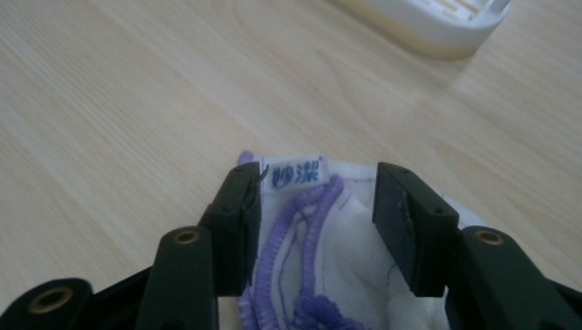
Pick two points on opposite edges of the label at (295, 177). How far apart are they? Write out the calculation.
Actual size ≈ 1.3 cm
Edge pixels: (293, 160), (297, 188)
Apparent size = √((297 − 293)² + (188 − 160)²) = 28 px
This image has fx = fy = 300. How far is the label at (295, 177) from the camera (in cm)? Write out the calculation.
Distance = focal length × actual size / apparent size = 300 × 1.3 / 28 = 13.9 cm
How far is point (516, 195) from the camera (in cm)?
15.6
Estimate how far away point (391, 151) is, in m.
0.160
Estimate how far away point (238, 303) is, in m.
0.102
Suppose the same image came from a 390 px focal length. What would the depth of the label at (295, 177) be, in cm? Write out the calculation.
Distance = focal length × actual size / apparent size = 390 × 1.3 / 28 = 18.1 cm
